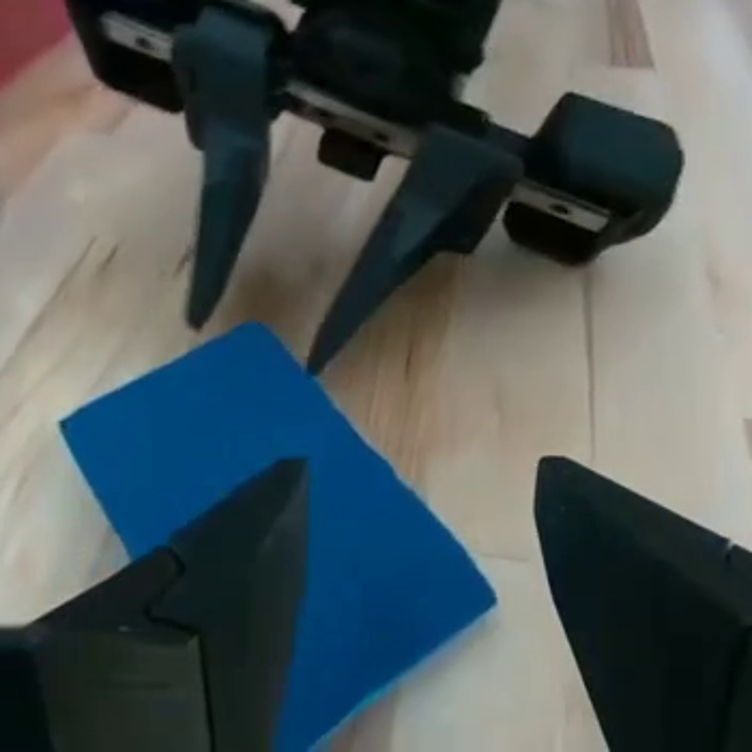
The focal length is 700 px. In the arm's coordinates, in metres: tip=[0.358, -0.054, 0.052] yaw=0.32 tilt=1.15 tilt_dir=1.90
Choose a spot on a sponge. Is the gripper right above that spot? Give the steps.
Sponge: at (370, 536)
Where the gripper would land: (418, 639)
Offset right in the image ≈ -0.010 m
Offset up in the image ≈ 0.023 m
Image right, in the arm's axes = (cos(yaw), sin(yaw)) = (cos(0.32), sin(0.32)) = (0.949, 0.315)
Image up, in the arm's axes = (-sin(yaw), cos(yaw)) = (-0.315, 0.949)
Move = offset right × image right + offset up × image up = -0.010 × (0.949, 0.315) + 0.023 × (-0.315, 0.949) = (-0.017, 0.019) m
Goal = tip + move = (0.358, -0.054) + (-0.017, 0.019) = (0.341, -0.035) m
Length of the move = √((-0.017)² + 0.019²) = 0.025 m
Lined up (within 0.02 m)? 0.025 ≥ 0.02, so no
